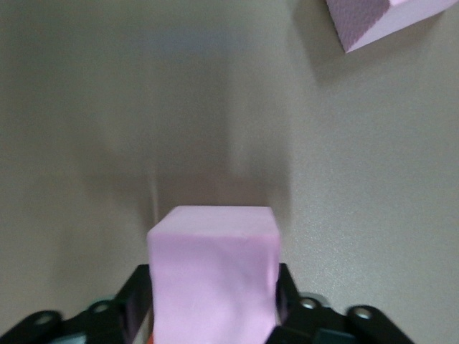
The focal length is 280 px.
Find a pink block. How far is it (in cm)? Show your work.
Pixel: (214, 254)
Endpoints: (151, 275), (277, 275)
Apparent span = 277 - 151 = 126 px
Real span ≈ 6.2 cm
Depth = focal length · real span / apparent span = 280 · 6.2 / 126 = 13.8 cm
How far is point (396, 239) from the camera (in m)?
0.18
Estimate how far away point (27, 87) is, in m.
0.19
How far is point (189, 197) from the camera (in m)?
0.19
